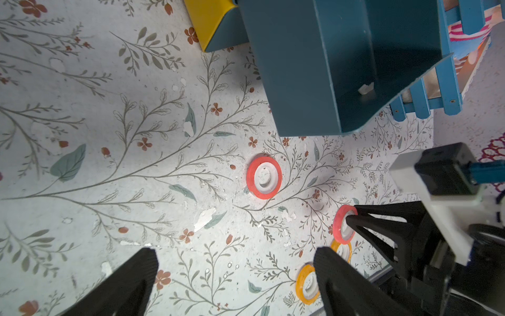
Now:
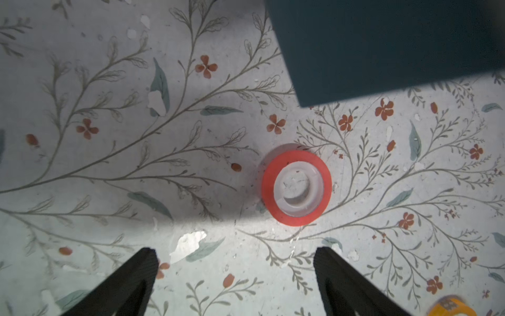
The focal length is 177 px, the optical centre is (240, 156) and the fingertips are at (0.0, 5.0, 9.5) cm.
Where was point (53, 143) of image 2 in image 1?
[120, 153]
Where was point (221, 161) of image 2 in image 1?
[224, 163]
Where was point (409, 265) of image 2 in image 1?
[319, 219]
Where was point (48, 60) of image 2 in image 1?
[122, 100]
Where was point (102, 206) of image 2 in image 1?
[152, 195]
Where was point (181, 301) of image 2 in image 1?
[201, 257]
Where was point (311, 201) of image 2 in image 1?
[272, 185]
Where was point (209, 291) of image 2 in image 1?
[217, 248]
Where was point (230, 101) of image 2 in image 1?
[229, 128]
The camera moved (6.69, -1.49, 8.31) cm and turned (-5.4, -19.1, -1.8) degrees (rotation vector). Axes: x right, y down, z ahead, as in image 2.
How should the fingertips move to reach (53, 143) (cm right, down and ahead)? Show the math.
Match in image 1: (120, 153)
Lens distortion: small
Without the rotation = (120, 153) rotated by (5.4, 19.1, 1.8) degrees = (192, 135)
Shift in x = 192 - 53 = 139 px
Pixels from centre = 192 - 240 = -48 px
Depth = (focal length · move right - pixels from centre · move ahead) / shift = (177 · 6.69 - (-48) · 8.31) / 139 = (1184.13 - (-398.88)) / 139 = 1583.01 / 139 = 11.4 cm
Right of the camera = (x - centre x) · depth / focal length = (53 - 240) · 11.4 / 177 = -12.0 cm
Down from the camera = (y - centre y) · depth / focal length = (143 - 156) · 11.4 / 177 = -0.8 cm
From the fingertips = (right, down, depth) - fingertips = (-12.0, -0.8, 11.4) - (0.0, 5.0, 9.5) = (-12.0, -5.8, 1.9) cm
Between the fingers? no
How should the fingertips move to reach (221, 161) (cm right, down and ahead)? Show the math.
Match in image 1: (224, 163)
Lens distortion: small
Without the rotation = (224, 163) rotated by (5.4, 19.1, 1.8) degrees = (284, 147)
Shift in x = 284 - 221 = 63 px
Pixels from centre = 284 - 240 = 44 px
Depth = (focal length · move right - pixels from centre · move ahead) / shift = (177 · 6.69 - 44 · 8.31) / 63 = (1184.13 - 365.64) / 63 = 818.49 / 63 = 13.0 cm
Right of the camera = (x - centre x) · depth / focal length = (221 - 240) · 13.0 / 177 = -1.4 cm
Down from the camera = (y - centre y) · depth / focal length = (161 - 156) · 13.0 / 177 = 0.4 cm
From the fingertips = (right, down, depth) - fingertips = (-1.4, 0.4, 13.0) - (0.0, 5.0, 9.5) = (-1.4, -4.6, 3.5) cm
Between the fingers? no
